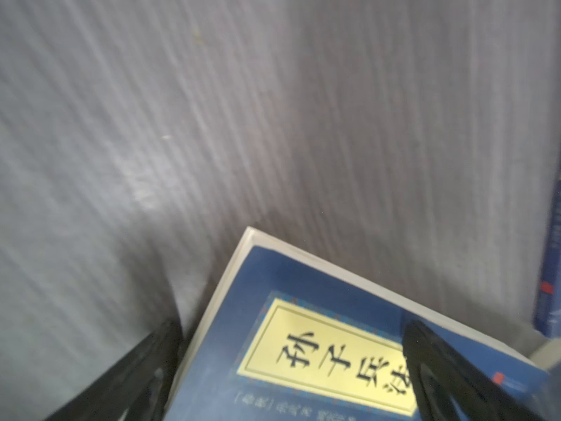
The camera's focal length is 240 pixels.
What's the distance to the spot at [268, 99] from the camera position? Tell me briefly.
Seen from the camera, the spot at [268, 99] lies at a depth of 0.077 m.

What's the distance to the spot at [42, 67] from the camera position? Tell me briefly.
Seen from the camera, the spot at [42, 67] lies at a depth of 0.065 m.

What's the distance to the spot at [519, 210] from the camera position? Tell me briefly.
Seen from the camera, the spot at [519, 210] lies at a depth of 0.114 m.

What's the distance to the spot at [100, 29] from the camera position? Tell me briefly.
Seen from the camera, the spot at [100, 29] lies at a depth of 0.064 m.

